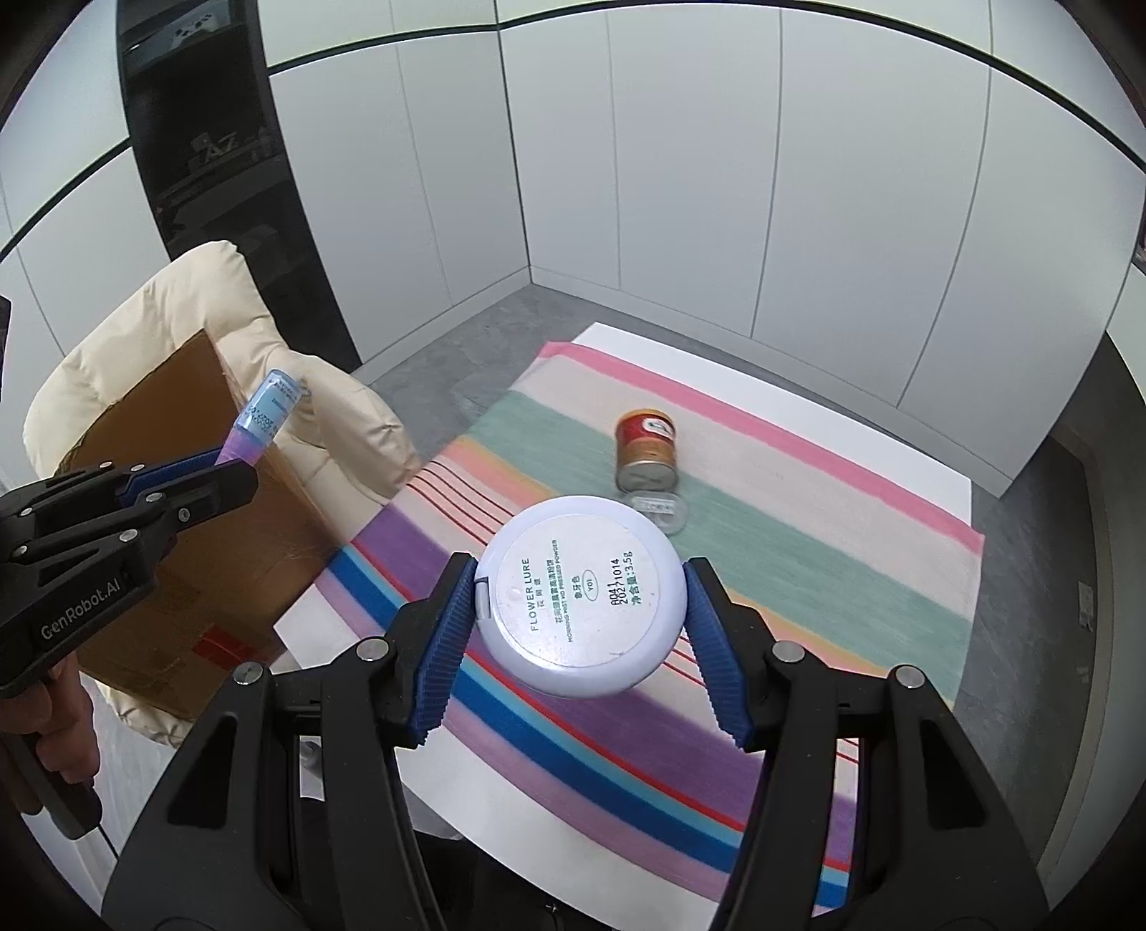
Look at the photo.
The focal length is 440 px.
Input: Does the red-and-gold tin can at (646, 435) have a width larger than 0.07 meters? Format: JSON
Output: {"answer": false}
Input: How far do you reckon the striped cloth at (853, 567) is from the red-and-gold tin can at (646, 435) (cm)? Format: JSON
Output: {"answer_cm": 22.5}
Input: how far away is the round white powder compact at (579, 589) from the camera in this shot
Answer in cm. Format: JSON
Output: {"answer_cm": 10.5}
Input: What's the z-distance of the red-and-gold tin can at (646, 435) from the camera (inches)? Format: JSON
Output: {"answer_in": 14.8}
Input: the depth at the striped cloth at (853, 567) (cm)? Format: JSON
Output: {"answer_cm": 32.6}
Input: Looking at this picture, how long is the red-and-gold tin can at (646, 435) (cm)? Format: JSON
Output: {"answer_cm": 7.2}
